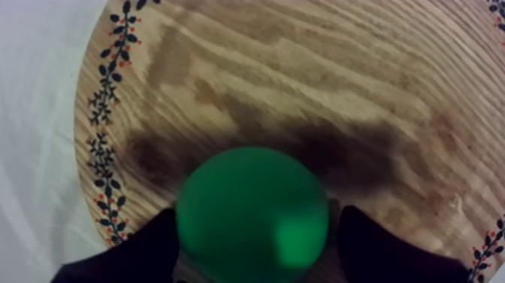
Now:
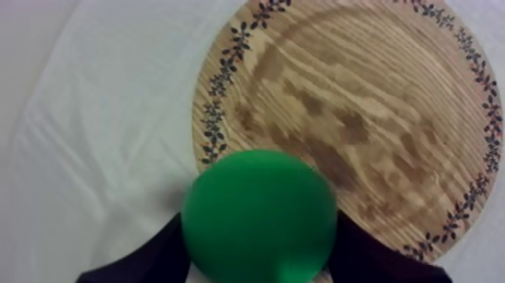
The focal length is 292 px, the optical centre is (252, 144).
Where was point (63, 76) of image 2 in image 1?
out of view
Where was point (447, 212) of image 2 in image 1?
[474, 250]
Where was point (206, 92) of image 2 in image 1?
[86, 120]
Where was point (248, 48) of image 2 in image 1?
[135, 40]
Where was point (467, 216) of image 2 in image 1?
[500, 249]
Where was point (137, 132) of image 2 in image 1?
[31, 183]
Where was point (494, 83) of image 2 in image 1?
out of view
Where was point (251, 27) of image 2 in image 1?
[137, 7]
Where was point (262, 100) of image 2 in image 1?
[165, 120]
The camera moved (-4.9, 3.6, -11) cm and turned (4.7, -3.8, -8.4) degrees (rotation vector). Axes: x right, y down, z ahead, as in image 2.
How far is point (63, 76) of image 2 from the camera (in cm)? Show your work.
In image 1: out of view, so can't triangulate
Estimated depth: about 34.3 cm
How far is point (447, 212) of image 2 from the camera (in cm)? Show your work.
In image 1: (474, 250)
Lens distortion: too large to triangulate
Estimated depth: about 23.9 cm
